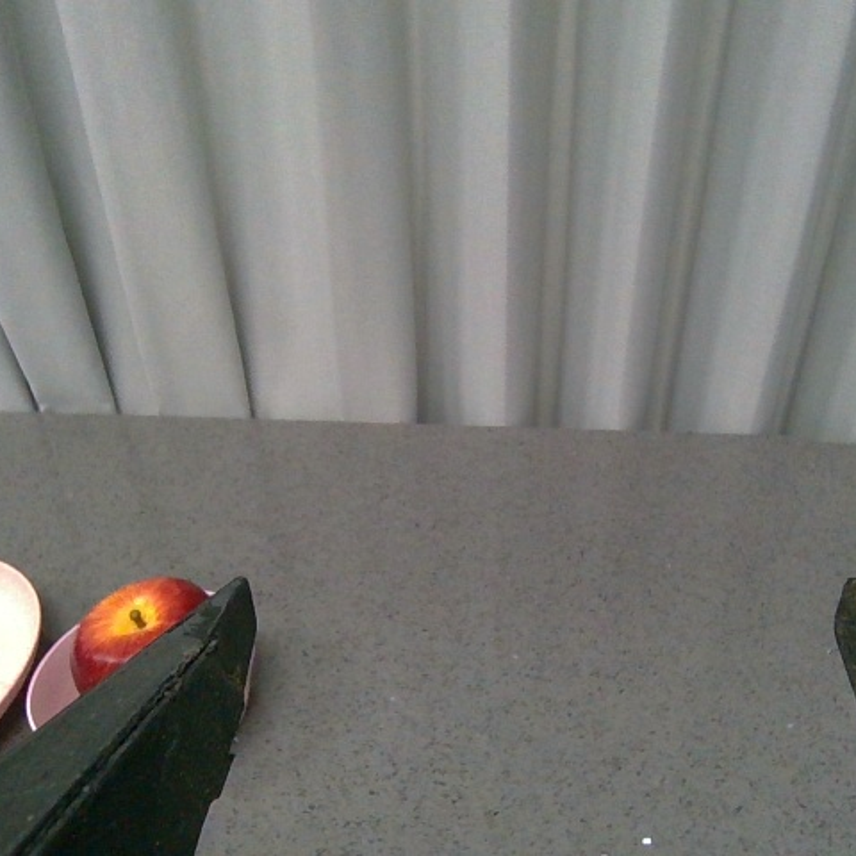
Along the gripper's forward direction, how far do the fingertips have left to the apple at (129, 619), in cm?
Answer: Roughly 19 centimetres.
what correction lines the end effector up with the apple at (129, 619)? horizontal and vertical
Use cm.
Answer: 19 centimetres left and 20 centimetres down, then it's aligned.
